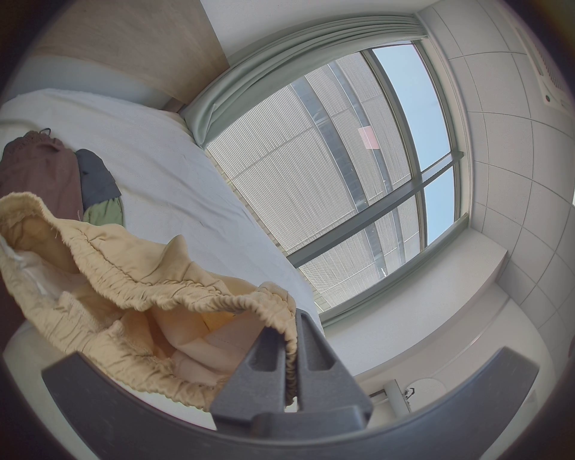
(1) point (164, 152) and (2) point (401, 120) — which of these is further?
(2) point (401, 120)

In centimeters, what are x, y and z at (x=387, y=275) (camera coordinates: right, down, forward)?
(128.3, 57.8, 171.8)

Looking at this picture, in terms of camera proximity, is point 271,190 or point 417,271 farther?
point 417,271

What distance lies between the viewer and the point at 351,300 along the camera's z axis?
176.3 centimetres

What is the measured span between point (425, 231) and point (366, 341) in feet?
5.244

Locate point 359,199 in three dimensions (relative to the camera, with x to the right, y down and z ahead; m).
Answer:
(0.718, -0.302, 1.433)

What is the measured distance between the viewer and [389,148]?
1224mm

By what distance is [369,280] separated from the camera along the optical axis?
1.828m

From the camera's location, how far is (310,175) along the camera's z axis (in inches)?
49.15

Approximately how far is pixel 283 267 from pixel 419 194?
1.689 m

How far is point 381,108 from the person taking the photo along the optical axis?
1032mm

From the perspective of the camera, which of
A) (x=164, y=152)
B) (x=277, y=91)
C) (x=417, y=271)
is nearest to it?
(x=164, y=152)

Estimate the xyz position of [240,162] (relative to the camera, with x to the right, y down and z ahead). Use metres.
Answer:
(-0.360, -0.519, 1.106)

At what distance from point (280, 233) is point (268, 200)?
0.338m

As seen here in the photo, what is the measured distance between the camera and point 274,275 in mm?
935

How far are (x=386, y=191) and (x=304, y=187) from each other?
0.904 m

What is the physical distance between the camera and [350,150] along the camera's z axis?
1.189 m

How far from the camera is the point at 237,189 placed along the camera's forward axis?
47.39 inches

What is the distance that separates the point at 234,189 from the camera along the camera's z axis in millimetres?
1199

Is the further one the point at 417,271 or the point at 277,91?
the point at 417,271

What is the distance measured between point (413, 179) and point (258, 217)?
5.649ft

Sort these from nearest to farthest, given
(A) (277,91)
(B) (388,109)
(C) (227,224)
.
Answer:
(C) (227,224) → (A) (277,91) → (B) (388,109)

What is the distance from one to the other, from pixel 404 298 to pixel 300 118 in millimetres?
2254
